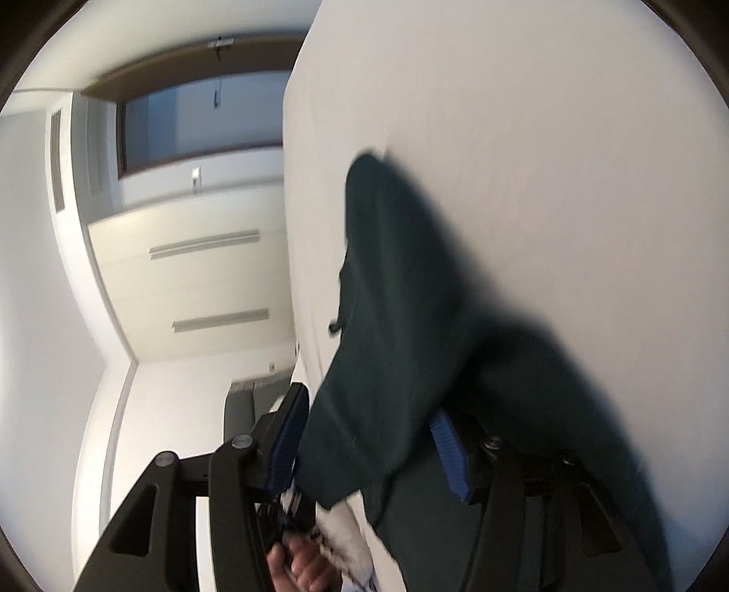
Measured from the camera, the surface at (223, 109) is seven feet away.
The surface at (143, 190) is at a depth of six feet.
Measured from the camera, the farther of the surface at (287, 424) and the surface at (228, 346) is the surface at (228, 346).
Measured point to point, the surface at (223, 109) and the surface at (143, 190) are four feet apart.
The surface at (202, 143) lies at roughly eight feet from the camera.
